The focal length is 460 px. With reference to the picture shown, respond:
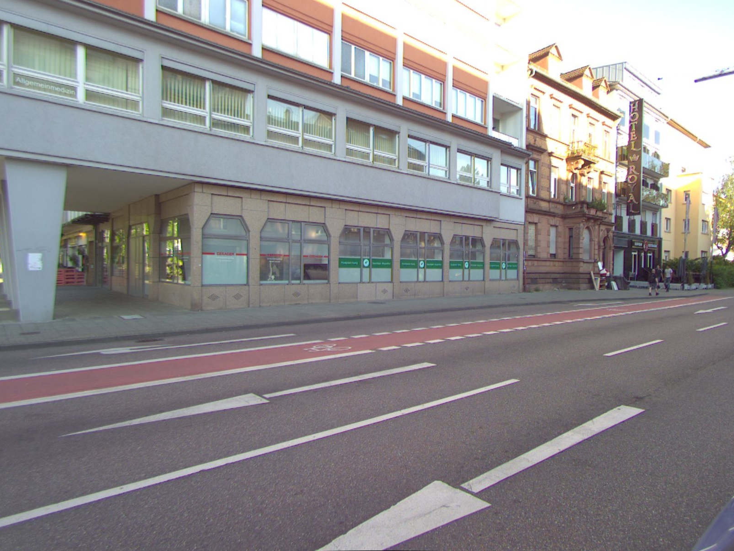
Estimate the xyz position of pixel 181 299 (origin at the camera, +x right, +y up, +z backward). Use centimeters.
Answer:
(-627, -79, -1570)

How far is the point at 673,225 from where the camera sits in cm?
4403

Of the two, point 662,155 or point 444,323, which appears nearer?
point 444,323

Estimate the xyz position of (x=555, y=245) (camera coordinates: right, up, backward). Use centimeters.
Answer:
(1252, 192, -2974)

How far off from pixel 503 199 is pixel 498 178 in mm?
1400

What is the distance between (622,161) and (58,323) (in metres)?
37.9

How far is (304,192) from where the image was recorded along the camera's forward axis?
55.1 ft

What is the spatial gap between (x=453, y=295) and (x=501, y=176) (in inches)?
291

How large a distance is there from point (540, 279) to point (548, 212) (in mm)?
4227

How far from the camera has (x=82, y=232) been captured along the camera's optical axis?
1226 inches

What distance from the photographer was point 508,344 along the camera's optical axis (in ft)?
30.6

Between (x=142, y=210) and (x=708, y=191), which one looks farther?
(x=708, y=191)

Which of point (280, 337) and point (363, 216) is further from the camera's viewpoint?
point (363, 216)

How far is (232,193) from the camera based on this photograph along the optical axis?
50.4ft

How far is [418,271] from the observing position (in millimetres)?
21302

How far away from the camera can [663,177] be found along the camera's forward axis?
1635 inches

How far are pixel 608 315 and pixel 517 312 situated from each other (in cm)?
296

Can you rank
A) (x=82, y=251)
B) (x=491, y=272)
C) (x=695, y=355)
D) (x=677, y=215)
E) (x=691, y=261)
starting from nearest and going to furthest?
(x=695, y=355)
(x=491, y=272)
(x=82, y=251)
(x=691, y=261)
(x=677, y=215)

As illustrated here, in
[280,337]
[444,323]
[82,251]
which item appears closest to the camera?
[280,337]

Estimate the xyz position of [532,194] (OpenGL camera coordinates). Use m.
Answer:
(10.05, 4.72, -27.23)

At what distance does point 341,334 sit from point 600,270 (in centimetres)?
2606

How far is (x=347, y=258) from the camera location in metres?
18.6

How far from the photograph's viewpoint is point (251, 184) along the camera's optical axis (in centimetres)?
1548
